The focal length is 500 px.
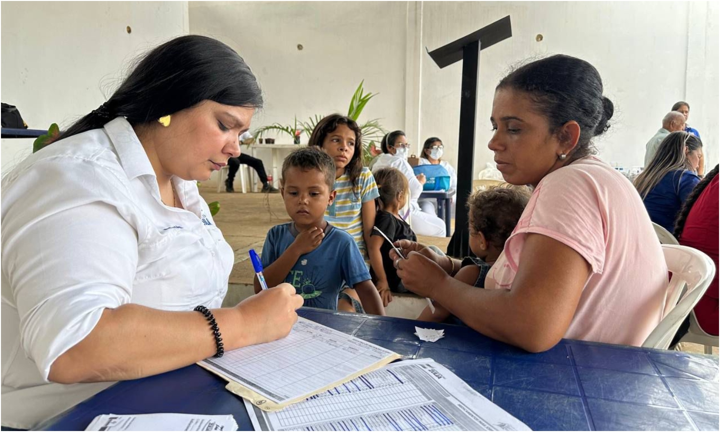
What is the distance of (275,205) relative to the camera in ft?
26.1

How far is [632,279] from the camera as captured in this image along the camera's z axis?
1015 mm

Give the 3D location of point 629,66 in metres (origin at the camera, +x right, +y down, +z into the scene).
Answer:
(4.89, -2.72, 9.01)

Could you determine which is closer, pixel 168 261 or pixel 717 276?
pixel 168 261

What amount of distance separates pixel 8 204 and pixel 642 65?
10.3m

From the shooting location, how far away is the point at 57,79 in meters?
4.61

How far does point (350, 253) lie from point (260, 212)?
522 cm

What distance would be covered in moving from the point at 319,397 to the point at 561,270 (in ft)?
1.66

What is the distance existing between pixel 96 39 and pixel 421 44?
6.42m

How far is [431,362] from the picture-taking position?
87 centimetres

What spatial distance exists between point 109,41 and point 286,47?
18.1 feet

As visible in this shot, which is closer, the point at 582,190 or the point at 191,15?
the point at 582,190

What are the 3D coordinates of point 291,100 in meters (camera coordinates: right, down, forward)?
(-1.46, -2.46, 10.55)

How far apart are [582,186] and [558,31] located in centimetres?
955

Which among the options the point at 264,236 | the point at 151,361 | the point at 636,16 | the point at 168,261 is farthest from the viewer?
the point at 636,16

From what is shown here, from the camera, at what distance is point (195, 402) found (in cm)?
73

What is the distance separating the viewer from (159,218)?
93cm

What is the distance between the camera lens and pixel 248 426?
2.18 ft

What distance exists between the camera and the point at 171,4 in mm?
6152

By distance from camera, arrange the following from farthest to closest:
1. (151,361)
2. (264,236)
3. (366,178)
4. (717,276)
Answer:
(264,236), (366,178), (717,276), (151,361)

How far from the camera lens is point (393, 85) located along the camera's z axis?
1007 centimetres

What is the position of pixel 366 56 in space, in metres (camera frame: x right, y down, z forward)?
(0.12, -3.25, 10.09)

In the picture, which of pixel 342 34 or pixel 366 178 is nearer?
pixel 366 178
